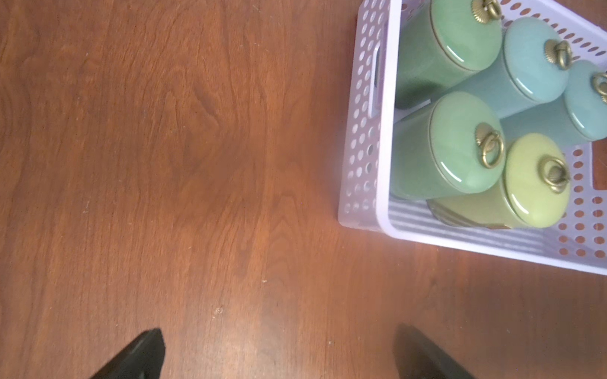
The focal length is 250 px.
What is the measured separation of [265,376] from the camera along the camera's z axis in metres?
0.216

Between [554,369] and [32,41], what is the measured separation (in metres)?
0.648

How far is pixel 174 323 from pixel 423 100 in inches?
12.53

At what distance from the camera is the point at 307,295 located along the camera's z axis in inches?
9.37

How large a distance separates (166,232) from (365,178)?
0.168 meters

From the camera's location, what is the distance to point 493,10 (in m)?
0.221

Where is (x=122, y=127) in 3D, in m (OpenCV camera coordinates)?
(-0.150, -0.048, 0.195)

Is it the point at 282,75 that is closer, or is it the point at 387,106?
the point at 387,106

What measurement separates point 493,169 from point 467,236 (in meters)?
0.137

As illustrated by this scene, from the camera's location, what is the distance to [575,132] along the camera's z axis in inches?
11.11

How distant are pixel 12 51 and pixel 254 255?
24.1cm

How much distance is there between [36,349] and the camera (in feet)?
0.522

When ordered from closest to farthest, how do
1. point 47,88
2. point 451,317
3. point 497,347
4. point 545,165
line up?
point 47,88 → point 545,165 → point 451,317 → point 497,347

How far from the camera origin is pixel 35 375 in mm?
157

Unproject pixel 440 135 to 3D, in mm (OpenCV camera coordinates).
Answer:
(104, -39, 204)

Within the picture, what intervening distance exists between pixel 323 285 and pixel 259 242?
76mm

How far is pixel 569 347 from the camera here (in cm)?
36.3

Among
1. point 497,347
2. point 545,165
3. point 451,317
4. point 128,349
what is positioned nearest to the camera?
point 128,349

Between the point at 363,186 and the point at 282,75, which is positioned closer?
the point at 363,186

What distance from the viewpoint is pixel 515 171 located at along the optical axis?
229 millimetres

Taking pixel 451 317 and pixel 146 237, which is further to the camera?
pixel 451 317

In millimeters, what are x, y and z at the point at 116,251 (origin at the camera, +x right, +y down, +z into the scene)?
(-148, 46, 183)

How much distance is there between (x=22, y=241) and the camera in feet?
0.533
